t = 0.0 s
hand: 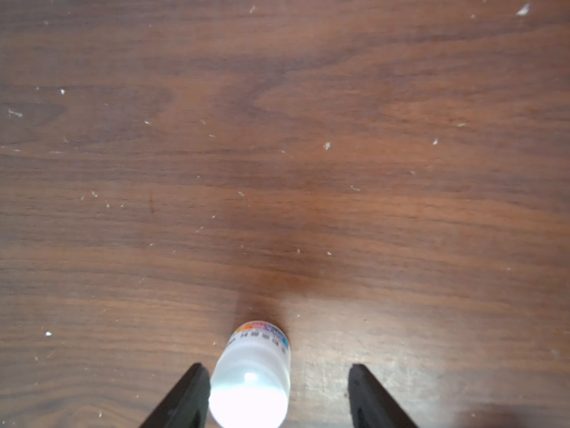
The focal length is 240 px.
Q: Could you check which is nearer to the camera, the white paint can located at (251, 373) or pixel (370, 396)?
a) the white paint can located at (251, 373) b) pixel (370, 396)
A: b
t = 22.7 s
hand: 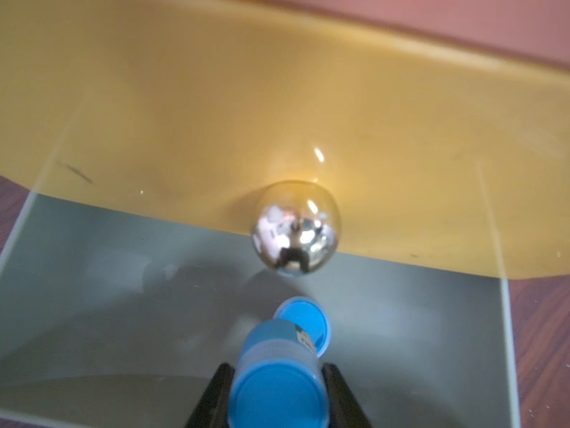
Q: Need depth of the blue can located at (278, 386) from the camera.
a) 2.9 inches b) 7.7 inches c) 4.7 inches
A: a
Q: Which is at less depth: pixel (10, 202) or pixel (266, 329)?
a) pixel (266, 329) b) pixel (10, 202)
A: a
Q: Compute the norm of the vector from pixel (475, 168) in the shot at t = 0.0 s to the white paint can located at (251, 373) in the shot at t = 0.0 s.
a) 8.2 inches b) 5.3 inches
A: b
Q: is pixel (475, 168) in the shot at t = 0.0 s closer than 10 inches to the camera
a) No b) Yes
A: b
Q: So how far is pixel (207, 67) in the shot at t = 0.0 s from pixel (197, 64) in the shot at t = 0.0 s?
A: 0.2 inches.
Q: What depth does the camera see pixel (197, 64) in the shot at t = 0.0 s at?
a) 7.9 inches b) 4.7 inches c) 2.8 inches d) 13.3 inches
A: b
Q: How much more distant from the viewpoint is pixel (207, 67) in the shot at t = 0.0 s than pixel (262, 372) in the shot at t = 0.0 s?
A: 0.9 inches.
